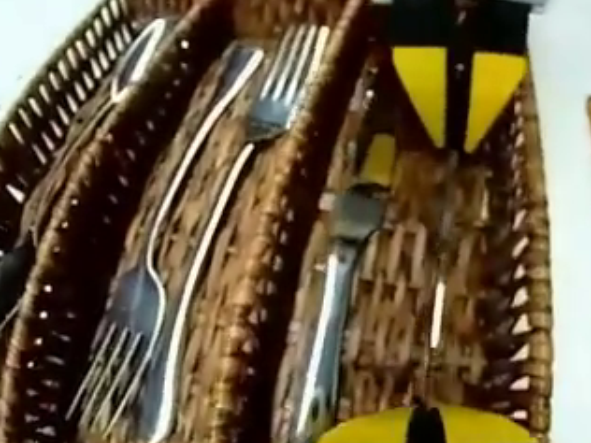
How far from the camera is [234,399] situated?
0.097 metres

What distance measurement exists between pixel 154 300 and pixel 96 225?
0.039 m

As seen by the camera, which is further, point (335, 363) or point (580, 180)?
point (580, 180)

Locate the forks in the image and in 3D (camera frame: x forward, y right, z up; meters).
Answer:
[141,305], at (0.151, -0.065, -0.032)

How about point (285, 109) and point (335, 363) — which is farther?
point (285, 109)

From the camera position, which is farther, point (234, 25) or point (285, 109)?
point (234, 25)

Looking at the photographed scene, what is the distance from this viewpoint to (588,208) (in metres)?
0.153

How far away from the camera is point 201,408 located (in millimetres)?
131

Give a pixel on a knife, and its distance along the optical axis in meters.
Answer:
[328, 322], 0.138 meters

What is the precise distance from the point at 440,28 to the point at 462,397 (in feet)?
0.432

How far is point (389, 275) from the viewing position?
5.67 inches

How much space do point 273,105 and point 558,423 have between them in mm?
187

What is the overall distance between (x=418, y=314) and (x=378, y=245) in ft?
0.102

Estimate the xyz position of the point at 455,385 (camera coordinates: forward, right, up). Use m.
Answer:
(0.121, 0.053, -0.058)

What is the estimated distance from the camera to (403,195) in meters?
0.159

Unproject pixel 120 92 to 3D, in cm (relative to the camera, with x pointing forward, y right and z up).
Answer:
(19.9, -10.2, 7.0)

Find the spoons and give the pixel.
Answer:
[47, 202]

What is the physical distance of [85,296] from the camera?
5.70 inches

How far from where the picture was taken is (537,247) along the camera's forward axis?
0.098 meters

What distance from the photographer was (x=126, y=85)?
0.198 m
